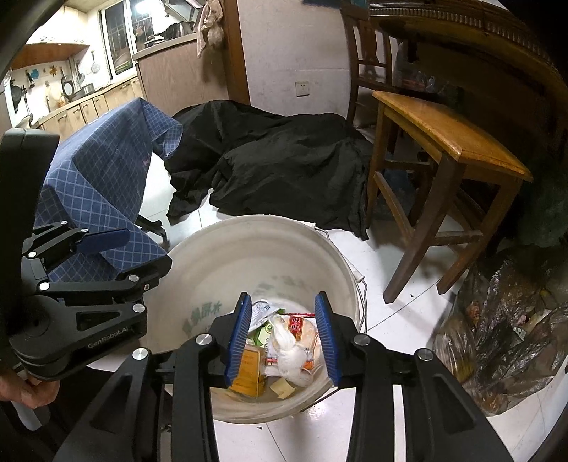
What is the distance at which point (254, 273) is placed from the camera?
38.1cm

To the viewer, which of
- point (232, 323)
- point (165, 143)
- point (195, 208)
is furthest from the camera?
point (195, 208)

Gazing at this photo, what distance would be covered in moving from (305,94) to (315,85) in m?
0.087

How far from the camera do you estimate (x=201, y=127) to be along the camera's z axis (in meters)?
0.828

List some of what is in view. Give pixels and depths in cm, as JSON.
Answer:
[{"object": "white plastic bucket", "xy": [220, 256], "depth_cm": 32.2}, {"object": "white rag", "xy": [289, 350], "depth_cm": 34.4}, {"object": "orange box", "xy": [249, 370], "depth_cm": 30.7}]

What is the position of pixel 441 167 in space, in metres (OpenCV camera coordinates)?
(0.242, -0.114, 0.257)

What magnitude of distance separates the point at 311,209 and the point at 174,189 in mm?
721

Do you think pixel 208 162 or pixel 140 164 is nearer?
pixel 140 164

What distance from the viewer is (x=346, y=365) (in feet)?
0.219

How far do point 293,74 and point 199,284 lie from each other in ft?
3.974

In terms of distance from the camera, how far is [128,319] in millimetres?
81

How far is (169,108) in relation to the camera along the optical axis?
1049 millimetres

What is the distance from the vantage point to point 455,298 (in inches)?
17.98

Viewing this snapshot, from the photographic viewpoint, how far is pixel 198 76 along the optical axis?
0.979 metres

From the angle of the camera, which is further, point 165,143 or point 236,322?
point 165,143

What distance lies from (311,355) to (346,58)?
4.986 feet

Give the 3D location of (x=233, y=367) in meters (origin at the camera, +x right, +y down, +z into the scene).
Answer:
(-0.019, 0.047, 0.071)

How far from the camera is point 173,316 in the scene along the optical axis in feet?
0.893
